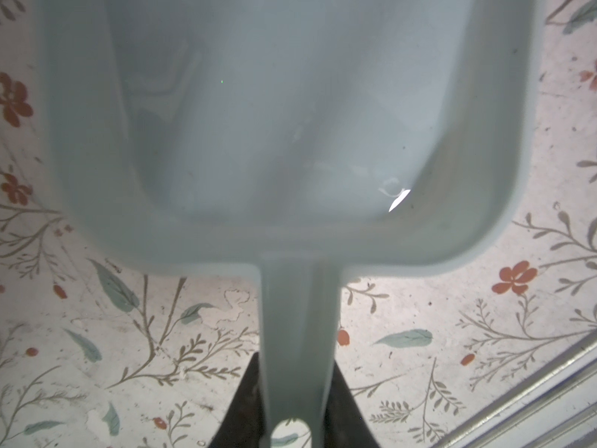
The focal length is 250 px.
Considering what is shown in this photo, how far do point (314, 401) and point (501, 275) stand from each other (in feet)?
0.356

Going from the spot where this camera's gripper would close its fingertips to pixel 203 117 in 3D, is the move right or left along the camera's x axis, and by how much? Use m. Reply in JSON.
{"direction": "left", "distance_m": 0.031}

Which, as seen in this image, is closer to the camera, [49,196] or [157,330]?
[49,196]

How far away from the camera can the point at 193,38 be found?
84 millimetres

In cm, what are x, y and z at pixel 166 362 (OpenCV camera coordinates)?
(-7.6, 7.5, 14.3)

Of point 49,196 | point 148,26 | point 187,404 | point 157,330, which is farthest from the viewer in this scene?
point 187,404

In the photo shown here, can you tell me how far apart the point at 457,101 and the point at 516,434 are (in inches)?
7.72

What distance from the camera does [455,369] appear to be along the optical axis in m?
0.144

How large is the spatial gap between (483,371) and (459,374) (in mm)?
13

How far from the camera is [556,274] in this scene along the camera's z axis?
4.79 inches

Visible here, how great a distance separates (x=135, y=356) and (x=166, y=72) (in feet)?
0.462

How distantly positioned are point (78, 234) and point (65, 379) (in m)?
0.098

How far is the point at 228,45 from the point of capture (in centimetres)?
8.5

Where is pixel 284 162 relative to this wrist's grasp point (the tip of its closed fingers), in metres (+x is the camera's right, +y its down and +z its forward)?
(-0.002, -0.073, 0.002)

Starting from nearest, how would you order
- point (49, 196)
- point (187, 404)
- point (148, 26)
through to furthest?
point (148, 26) → point (49, 196) → point (187, 404)

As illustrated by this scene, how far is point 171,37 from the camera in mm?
84

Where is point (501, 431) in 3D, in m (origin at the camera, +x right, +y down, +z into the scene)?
(0.128, 0.122, 0.162)

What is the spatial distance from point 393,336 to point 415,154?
91 millimetres

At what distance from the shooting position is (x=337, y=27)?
0.085 meters

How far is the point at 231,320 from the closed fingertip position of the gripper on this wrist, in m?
0.049

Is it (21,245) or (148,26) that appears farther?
(21,245)

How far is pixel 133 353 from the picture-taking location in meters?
0.141

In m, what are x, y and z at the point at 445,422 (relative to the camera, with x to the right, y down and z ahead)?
(0.092, 0.115, 0.159)

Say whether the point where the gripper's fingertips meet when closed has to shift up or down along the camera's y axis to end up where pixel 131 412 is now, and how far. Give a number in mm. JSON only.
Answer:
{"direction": "down", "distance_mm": 63}

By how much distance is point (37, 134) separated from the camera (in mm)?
99

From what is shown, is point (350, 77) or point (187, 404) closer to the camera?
point (350, 77)

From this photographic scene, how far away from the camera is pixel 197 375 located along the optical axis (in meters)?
0.146
